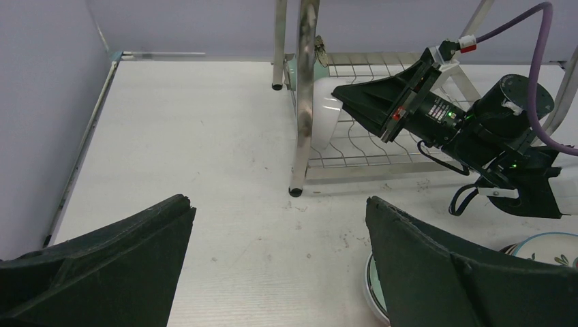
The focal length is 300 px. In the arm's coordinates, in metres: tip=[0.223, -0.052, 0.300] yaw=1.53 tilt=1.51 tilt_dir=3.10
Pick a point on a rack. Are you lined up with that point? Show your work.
Rack: pixel (356, 157)
Spot straight below the gripper: (264, 310)
Gap right in the picture ~ 0.154 m
Gap up in the picture ~ 0.259 m
Picture right, in the arm's axes = (cos(yaw), sin(yaw)) = (cos(1.53), sin(1.53)) = (0.041, 0.999)
Picture up, in the arm's axes = (-sin(yaw), cos(yaw)) = (-0.999, 0.041)
Move = gap right * picture right + gap up * picture up = 0.154 * (0.041, 0.999) + 0.259 * (-0.999, 0.041) = (-0.252, 0.164) m
Goal = tip + move = (0.223, -0.052) + (-0.252, 0.164) = (-0.029, 0.112) m
Length of the move = sqrt((-0.252)**2 + 0.164**2) = 0.301 m
Lined up (within 0.02 m)? 0.301 >= 0.02, so no
